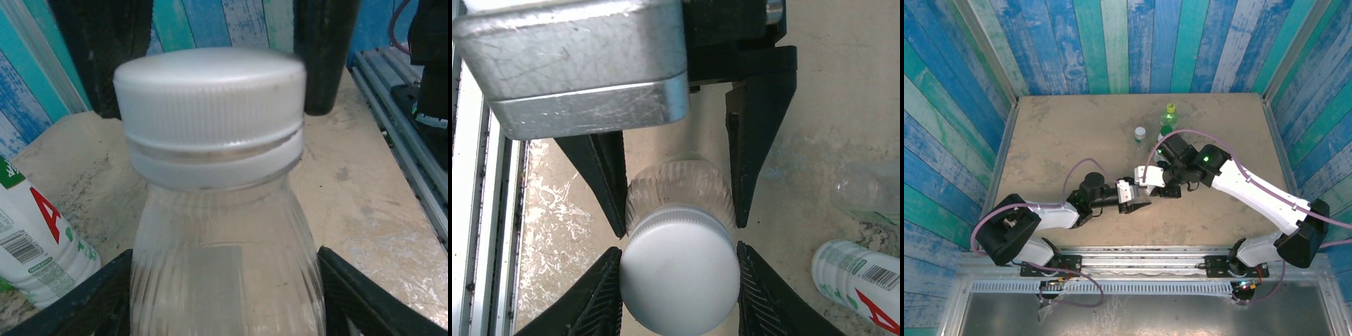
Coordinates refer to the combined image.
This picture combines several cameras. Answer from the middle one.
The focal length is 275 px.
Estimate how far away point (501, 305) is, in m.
0.259
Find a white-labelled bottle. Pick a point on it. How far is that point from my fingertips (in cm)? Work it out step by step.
Where the fingertips would meet: pixel (680, 259), depth ~ 9.6 cm
White-labelled bottle: pixel (854, 276), depth ~ 24.7 cm
Ahead = object depth - fingertip depth = 24.7 - 9.6 = 15.1 cm
Right of the fingertips ~ 16.1 cm
Down from the fingertips ~ 6.8 cm
Distance = sqrt(ahead**2 + right**2 + down**2) = sqrt(15.1**2 + 16.1**2 + 6.8**2) = 23.1 cm
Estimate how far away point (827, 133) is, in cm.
32.1
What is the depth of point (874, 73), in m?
0.334
